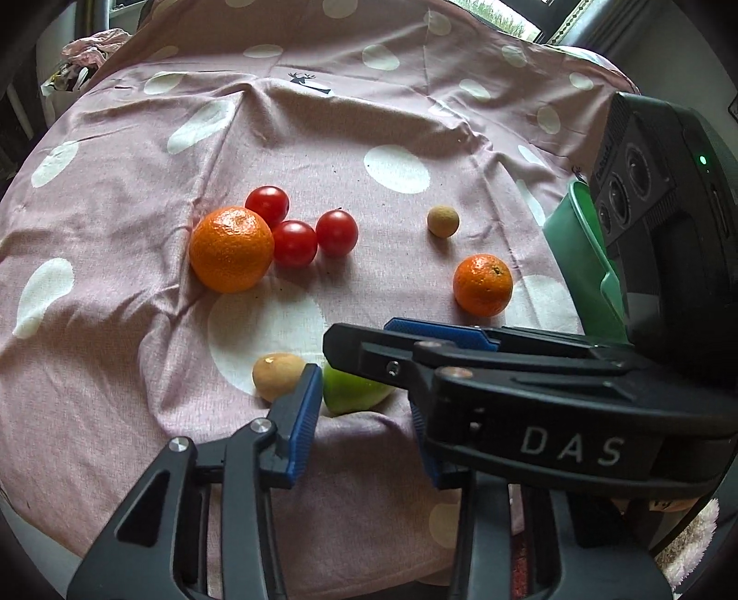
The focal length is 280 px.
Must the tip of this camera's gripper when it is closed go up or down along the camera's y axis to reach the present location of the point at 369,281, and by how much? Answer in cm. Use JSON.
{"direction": "up", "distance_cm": 4.8}

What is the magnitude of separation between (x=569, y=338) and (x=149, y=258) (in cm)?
21.1

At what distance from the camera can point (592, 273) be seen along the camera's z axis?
0.18 m

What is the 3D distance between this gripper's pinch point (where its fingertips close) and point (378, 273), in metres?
0.08

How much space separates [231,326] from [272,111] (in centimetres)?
19.7

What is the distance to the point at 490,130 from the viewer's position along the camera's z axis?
15.33 inches

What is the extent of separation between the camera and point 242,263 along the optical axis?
126 mm

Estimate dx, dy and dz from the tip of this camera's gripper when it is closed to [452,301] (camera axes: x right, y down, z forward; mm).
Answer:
(59, -36, 65)

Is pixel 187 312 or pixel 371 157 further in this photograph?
pixel 371 157

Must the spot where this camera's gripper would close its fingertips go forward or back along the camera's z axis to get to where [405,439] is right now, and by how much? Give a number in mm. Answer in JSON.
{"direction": "back", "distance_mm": 22}

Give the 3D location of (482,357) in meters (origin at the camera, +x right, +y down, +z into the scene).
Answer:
(0.028, 0.014, 0.066)

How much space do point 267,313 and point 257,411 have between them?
58mm

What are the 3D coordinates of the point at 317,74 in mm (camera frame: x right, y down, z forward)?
(-77, -328, 304)

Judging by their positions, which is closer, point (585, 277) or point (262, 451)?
point (262, 451)

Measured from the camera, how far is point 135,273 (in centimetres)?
11.3

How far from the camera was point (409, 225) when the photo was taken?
218 mm

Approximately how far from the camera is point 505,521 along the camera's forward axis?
0.04 m

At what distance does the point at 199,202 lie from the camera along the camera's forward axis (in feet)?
0.45

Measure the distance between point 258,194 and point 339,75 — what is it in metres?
0.31

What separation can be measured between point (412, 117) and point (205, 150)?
211 millimetres

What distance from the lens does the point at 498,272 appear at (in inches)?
6.77

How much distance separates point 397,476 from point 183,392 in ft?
0.34

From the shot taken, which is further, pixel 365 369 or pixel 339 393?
pixel 339 393

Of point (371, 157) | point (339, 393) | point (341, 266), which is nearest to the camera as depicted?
point (339, 393)

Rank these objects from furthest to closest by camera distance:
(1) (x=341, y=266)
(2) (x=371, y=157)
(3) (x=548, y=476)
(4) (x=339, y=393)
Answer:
(2) (x=371, y=157), (1) (x=341, y=266), (4) (x=339, y=393), (3) (x=548, y=476)

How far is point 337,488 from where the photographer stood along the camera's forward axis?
0.347 ft

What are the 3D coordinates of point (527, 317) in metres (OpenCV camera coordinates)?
(0.125, 0.012, 0.201)
